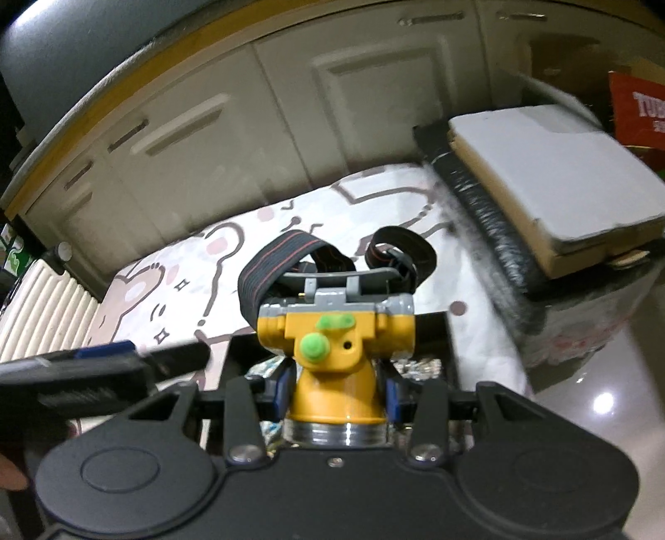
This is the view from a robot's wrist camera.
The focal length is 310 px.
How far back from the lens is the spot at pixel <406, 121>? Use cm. Depth: 45.1 centimetres.
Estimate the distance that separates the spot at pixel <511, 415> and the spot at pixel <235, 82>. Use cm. approx 51.2 centimetres
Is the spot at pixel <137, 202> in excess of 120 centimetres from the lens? No
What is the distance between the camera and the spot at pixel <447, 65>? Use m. About 0.373 metres.
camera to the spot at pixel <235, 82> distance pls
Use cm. 38.0 centimetres or so.
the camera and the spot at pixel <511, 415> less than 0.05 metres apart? No
